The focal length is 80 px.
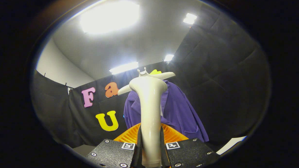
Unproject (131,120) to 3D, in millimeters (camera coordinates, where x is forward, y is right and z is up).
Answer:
(355, -90, -210)

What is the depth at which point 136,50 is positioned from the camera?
7.909 ft

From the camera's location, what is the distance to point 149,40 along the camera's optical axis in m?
2.11

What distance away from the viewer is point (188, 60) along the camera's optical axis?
0.87 meters

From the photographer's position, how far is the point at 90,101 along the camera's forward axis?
2.875 feet

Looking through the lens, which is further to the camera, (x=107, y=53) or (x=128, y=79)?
(x=107, y=53)

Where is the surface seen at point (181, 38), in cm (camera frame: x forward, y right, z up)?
(224.2, 113.4, 188.5)

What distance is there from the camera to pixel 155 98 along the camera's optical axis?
0.428 ft

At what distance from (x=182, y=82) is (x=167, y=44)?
2.11 m

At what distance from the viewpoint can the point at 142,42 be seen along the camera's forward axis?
2110mm

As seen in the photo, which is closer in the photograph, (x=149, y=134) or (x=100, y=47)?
(x=149, y=134)

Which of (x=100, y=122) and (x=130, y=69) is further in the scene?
(x=130, y=69)

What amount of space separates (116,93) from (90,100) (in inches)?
17.16

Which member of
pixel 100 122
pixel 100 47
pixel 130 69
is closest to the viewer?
pixel 100 122

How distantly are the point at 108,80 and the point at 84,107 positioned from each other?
617 millimetres

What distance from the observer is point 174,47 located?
8.932 feet

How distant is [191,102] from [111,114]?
41.92 inches

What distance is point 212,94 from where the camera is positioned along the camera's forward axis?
587 mm

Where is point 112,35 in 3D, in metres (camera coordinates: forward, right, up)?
(1.464, -0.903, 1.391)

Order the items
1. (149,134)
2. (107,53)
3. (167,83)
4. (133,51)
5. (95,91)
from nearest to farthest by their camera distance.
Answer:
1. (149,134)
2. (167,83)
3. (95,91)
4. (107,53)
5. (133,51)

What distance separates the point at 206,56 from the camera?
1.894 ft

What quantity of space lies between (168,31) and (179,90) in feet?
7.76

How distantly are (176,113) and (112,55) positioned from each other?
8.417 feet
